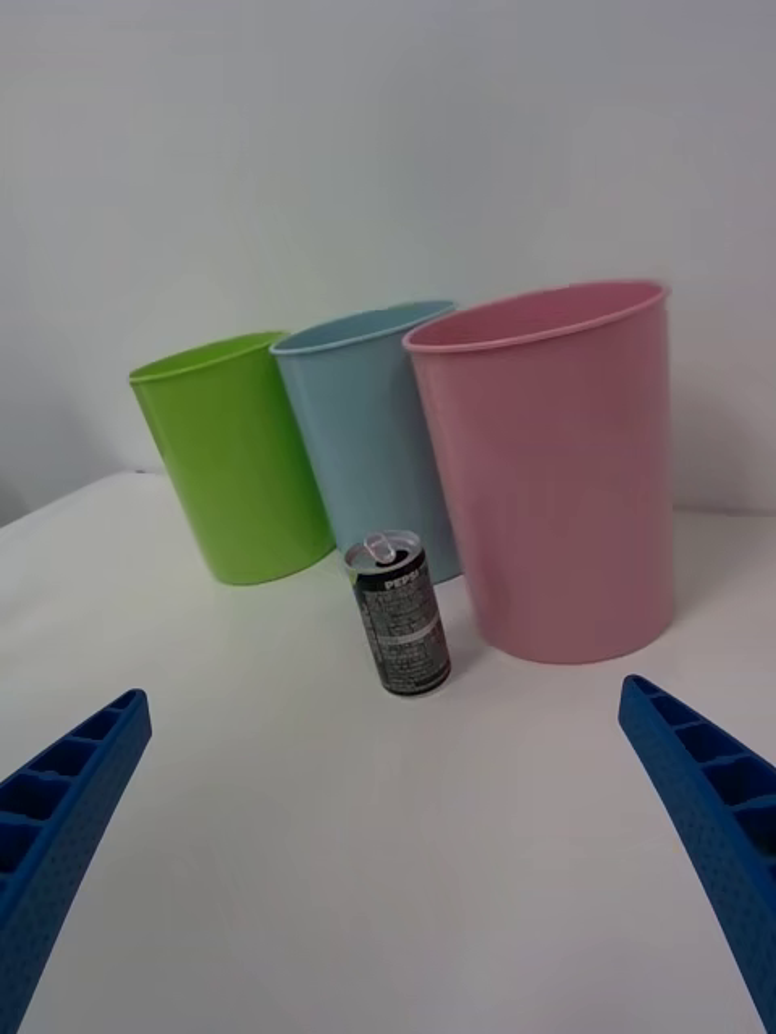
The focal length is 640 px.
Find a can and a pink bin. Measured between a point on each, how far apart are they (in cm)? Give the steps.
Can: at (392, 584), depth ≈ 39.6 cm
Pink bin: at (553, 446), depth ≈ 36.2 cm
Offset across the image ≈ 12.3 cm
Depth offset = 39.6 - 36.2 = 3.4 cm
Straight-line distance = sqrt(offset across the image^2 + depth offset^2) = sqrt(12.3^2 + 3.4^2) = 12.8 cm
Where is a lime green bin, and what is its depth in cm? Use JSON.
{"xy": [227, 432], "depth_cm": 58.0}
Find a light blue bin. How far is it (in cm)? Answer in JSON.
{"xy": [356, 404], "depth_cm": 49.8}
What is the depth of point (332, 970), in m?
0.28
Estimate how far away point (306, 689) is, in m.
0.47
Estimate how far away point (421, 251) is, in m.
0.60
